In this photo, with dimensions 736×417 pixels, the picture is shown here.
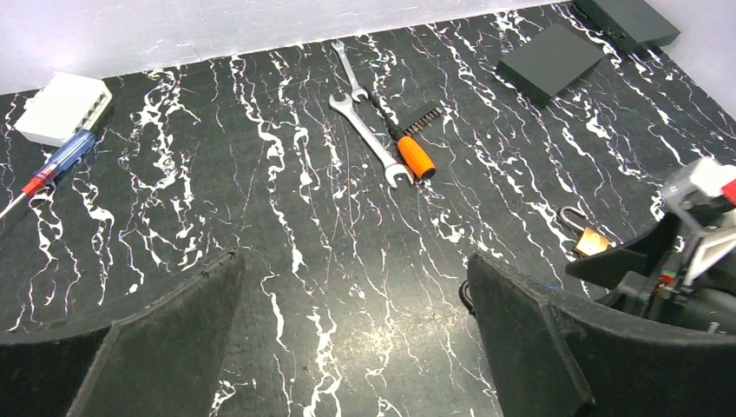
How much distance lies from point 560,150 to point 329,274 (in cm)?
37.4

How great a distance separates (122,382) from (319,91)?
527 mm

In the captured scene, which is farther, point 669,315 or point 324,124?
point 324,124

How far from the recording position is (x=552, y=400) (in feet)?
0.279

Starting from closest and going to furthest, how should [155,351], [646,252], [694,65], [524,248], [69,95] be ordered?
[155,351], [646,252], [524,248], [69,95], [694,65]

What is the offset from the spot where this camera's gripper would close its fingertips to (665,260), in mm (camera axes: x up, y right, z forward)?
(-18, 228, 126)

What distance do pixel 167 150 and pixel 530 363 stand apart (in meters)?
0.507

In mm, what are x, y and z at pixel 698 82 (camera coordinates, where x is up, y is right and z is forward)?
(219, 573, 631)

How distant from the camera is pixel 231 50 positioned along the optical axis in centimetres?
57.9

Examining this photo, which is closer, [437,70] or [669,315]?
[669,315]

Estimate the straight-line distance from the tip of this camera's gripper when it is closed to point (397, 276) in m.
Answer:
0.288

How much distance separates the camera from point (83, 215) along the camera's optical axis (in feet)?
1.435

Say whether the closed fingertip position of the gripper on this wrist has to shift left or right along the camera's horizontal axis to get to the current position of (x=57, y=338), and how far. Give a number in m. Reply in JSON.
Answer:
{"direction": "left", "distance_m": 0.047}

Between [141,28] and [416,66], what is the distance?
398 mm

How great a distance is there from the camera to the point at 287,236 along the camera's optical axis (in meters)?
0.442

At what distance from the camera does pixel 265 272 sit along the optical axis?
42.0 centimetres

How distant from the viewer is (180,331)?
99mm

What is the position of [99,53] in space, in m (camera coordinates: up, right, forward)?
(0.220, -0.364, 0.515)

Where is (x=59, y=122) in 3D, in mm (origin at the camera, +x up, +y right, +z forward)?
(115, -386, 474)

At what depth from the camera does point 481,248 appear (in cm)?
45.2

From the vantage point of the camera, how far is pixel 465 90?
0.579 metres

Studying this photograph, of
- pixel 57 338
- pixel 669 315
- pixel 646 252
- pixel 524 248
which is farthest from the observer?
pixel 524 248

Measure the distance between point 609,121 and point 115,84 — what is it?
29.15 inches

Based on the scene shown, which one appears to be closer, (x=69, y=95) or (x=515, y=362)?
(x=515, y=362)

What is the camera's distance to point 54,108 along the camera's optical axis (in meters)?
0.482

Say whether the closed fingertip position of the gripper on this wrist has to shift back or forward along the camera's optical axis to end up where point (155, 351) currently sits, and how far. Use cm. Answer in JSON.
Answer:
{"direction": "back", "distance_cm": 6.3}

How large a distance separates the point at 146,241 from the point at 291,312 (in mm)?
189
